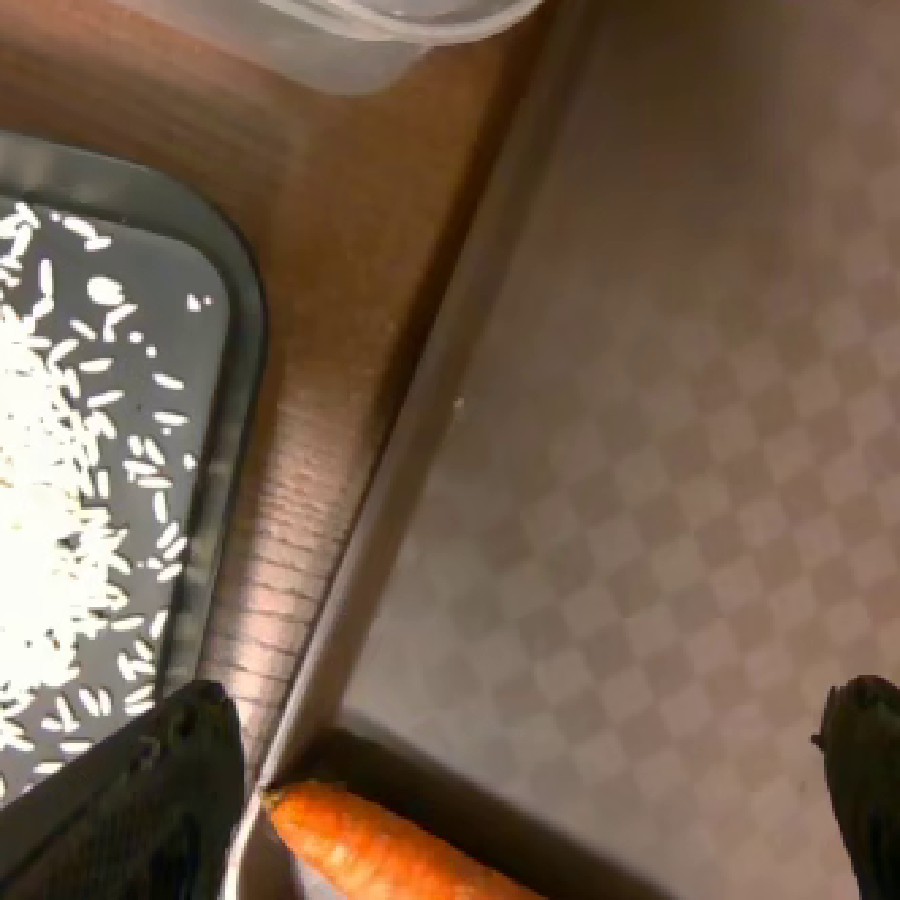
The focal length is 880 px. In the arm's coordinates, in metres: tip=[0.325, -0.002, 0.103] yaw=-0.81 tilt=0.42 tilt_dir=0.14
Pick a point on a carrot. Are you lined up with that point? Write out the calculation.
Carrot: at (386, 855)
Going straight down, the gripper lands at: (398, 504)
Error right in the picture: about -0.006 m
Error up in the picture: about -0.072 m
Picture right, in the arm's axes = (cos(yaw), sin(yaw)) = (cos(-0.81), sin(-0.81)) = (0.689, -0.724)
Picture up, in the arm's axes = (-sin(yaw), cos(yaw)) = (0.724, 0.689)
Move = error right * picture right + error up * picture up = -0.006 * (0.689, -0.724) + (-0.072) * (0.724, 0.689) = (-0.056, -0.045) m
Goal = tip + move = (0.325, -0.002) + (-0.056, -0.045) = (0.269, -0.047) m
Length of the move = sqrt((-0.056)^2 + (-0.045)^2) = 0.072 m
Lined up (within 0.02 m)? 0.072 >= 0.02, so no
